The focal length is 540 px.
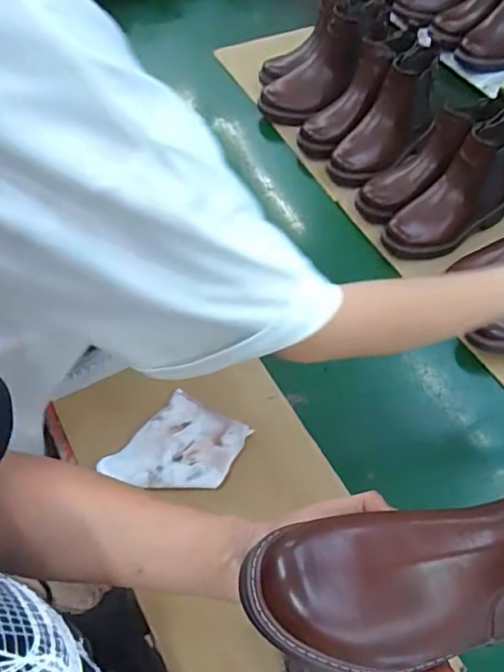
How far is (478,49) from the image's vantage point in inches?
42.31

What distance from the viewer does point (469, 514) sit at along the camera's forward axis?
30.4cm

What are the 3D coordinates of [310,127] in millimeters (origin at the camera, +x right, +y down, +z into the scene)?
(109, -356, 987)

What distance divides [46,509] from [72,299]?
157 millimetres

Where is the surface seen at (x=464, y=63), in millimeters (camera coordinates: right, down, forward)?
(419, -524, 1083)

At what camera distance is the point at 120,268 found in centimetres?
40.8

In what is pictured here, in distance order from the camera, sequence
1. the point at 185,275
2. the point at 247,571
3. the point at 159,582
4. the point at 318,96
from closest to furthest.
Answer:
the point at 247,571 → the point at 159,582 → the point at 185,275 → the point at 318,96

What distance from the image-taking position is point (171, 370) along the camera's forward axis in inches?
19.48

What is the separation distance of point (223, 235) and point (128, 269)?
0.073m

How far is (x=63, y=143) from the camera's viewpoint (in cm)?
35.1

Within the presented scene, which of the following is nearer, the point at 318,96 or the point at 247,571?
the point at 247,571

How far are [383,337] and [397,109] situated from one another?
1.877ft

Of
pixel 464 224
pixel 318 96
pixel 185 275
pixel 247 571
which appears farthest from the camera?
pixel 318 96

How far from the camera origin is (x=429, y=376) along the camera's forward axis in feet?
2.371

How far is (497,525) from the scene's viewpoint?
0.957 feet

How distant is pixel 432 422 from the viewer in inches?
27.60

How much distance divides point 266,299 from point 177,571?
21.2 cm

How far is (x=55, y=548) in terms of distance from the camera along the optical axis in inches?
14.40

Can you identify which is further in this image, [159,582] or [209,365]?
[209,365]

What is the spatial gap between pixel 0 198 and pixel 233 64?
37.30 inches

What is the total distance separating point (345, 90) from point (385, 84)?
0.087 metres

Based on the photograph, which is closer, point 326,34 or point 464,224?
point 464,224

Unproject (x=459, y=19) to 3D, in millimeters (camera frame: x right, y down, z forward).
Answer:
(422, -626, 1122)
